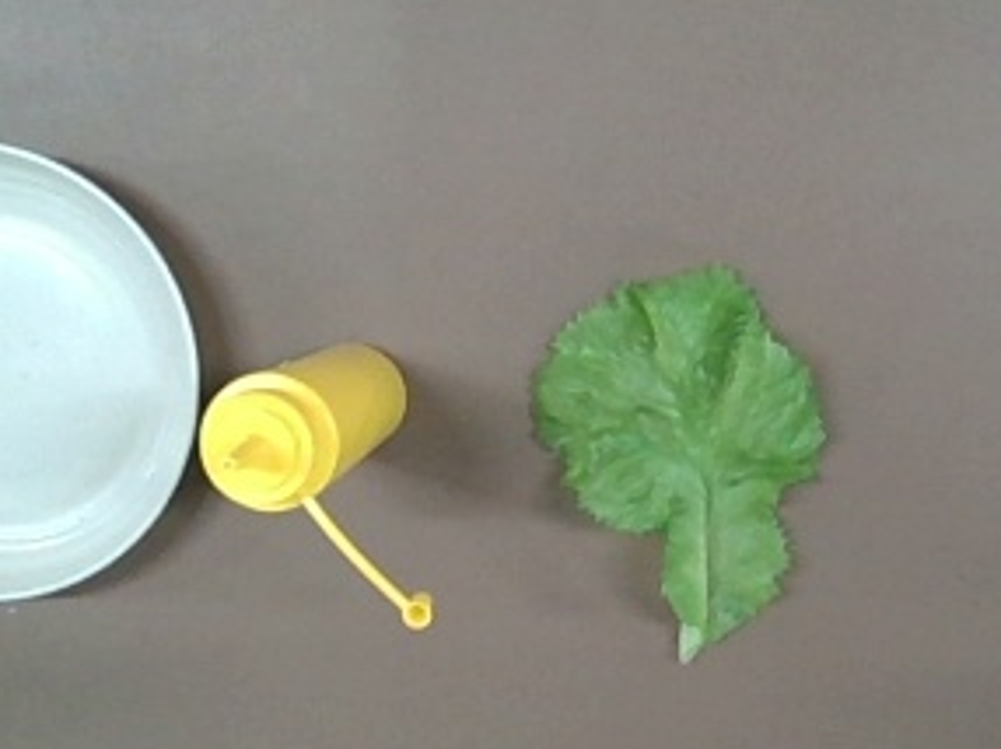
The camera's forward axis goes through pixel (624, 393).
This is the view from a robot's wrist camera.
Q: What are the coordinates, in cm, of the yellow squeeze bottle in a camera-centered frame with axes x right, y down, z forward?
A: (-11.0, 1.0, 44.6)
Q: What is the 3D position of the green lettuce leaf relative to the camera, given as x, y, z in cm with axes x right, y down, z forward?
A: (2.4, 1.2, 57.8)
